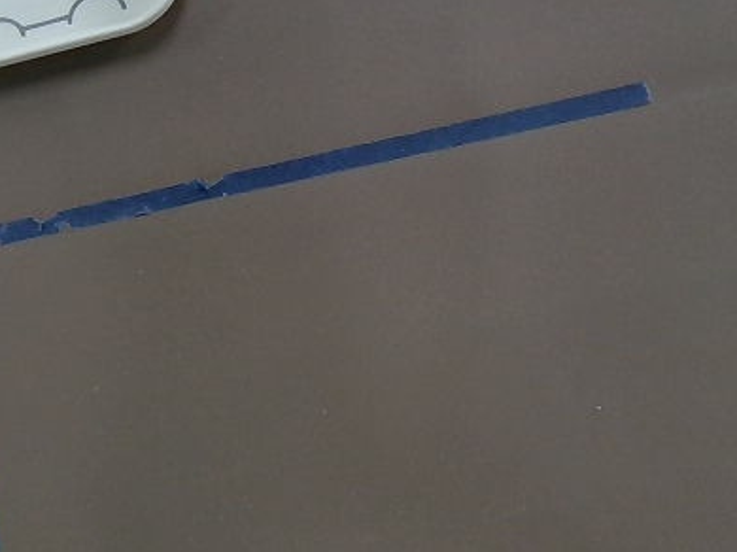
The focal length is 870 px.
Along the camera's viewing axis, the point at (205, 377) is 39.0cm out.
Along the camera's viewing axis, the point at (480, 150) is 37.9cm out.
The distance from the camera to the point at (397, 335) is 38.3cm.
The z-distance from the camera to the point at (639, 280) is 37.4cm.
